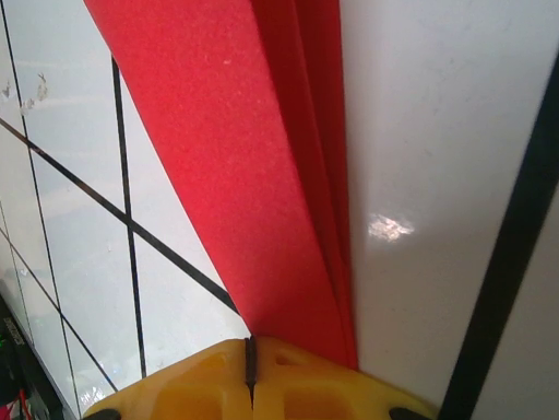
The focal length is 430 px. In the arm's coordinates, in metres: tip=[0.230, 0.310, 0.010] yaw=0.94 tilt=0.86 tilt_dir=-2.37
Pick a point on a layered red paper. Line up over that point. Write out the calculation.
Layered red paper: pixel (218, 26)
Going straight down, the gripper lands at: (268, 354)
Error right in the image ≈ 0.005 m, ignoring height (the point only appears left of the landing spot because of the viewpoint)
Error up in the image ≈ 0.067 m
Image right, in the arm's axes = (cos(yaw), sin(yaw)) = (cos(0.94), sin(0.94)) = (0.590, 0.808)
Image up, in the arm's axes = (-sin(yaw), cos(yaw)) = (-0.808, 0.590)
Move = error right × image right + error up × image up = 0.005 × (0.590, 0.808) + 0.067 × (-0.808, 0.590) = (-0.051, 0.044) m
Target = tip + move = (0.230, 0.310) + (-0.051, 0.044) = (0.179, 0.354) m
Length of the move = √((-0.051)² + 0.044²) = 0.067 m
Lined up already (within 0.02 m)? 0.067 ≥ 0.02, so no
